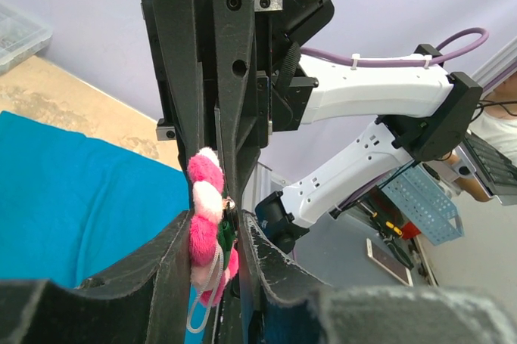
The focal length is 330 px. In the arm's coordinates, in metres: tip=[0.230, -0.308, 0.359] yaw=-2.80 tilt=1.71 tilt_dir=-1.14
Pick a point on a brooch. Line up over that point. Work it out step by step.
Brooch: at (205, 200)
Where the gripper would land: (216, 217)
Gap right in the picture ≈ -0.014 m
Gap up in the picture ≈ -0.011 m (as if seen from straight overhead; perspective puts the point's pixel above the landing spot)
Picture right, in the arm's axes = (cos(yaw), sin(yaw)) = (cos(-2.80), sin(-2.80)) = (-0.942, -0.335)
Picture up, in the arm's axes = (-sin(yaw), cos(yaw)) = (0.335, -0.942)
Move = gap right × picture right + gap up × picture up = -0.014 × (-0.942, -0.335) + (-0.011) × (0.335, -0.942) = (0.010, 0.015) m
Goal = tip + move = (0.230, -0.308) + (0.010, 0.015) = (0.240, -0.293) m
Distance to move = √(0.010² + 0.015²) = 0.018 m
Lined up to begin with (within 0.02 m)? 0.018 < 0.02, so yes
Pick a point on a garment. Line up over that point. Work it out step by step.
Garment: at (59, 200)
Where the gripper would land: (216, 217)
Gap right in the picture ≈ -0.103 m
Gap up in the picture ≈ 0.249 m
Picture right, in the arm's axes = (cos(yaw), sin(yaw)) = (cos(-2.80), sin(-2.80)) = (-0.942, -0.335)
Picture up, in the arm's axes = (-sin(yaw), cos(yaw)) = (0.335, -0.942)
Move = gap right × picture right + gap up × picture up = -0.103 × (-0.942, -0.335) + 0.249 × (0.335, -0.942) = (0.180, -0.200) m
Goal = tip + move = (0.230, -0.308) + (0.180, -0.200) = (0.410, -0.508) m
Distance to move = √(0.180² + (-0.200)²) = 0.269 m
Lined up to begin with (within 0.02 m)? 0.269 ≥ 0.02, so no
